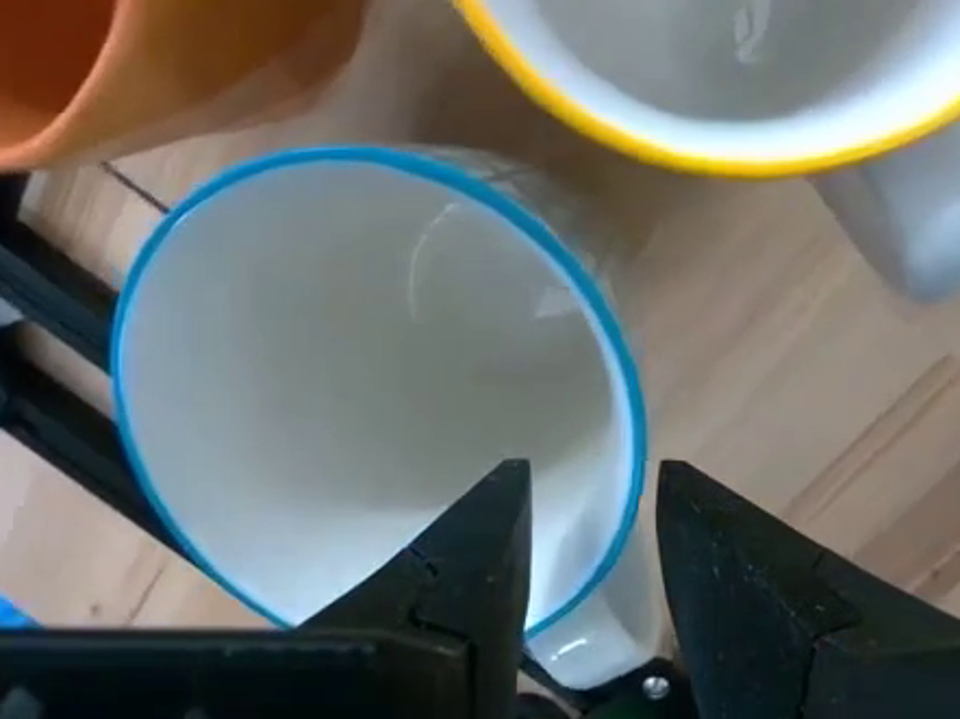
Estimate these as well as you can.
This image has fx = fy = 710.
Using pixel coordinates with the origin at the top-left corner, does the yellow-rimmed mug at pixel (752, 72) have a larger x value than the orange mug at pixel (46, 64)? -> yes
Rotate the picture 90 degrees clockwise: which edge, top or bottom, is the orange mug at pixel (46, 64) now closer to? -> top
In a horizontally flipped, selfie-style version of this photo, is the yellow-rimmed mug at pixel (752, 72) on the left or right? -> left
